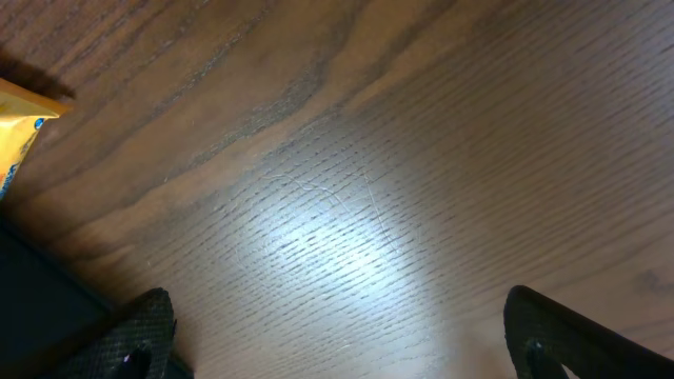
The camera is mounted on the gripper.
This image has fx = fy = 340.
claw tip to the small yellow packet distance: 15.1 centimeters.
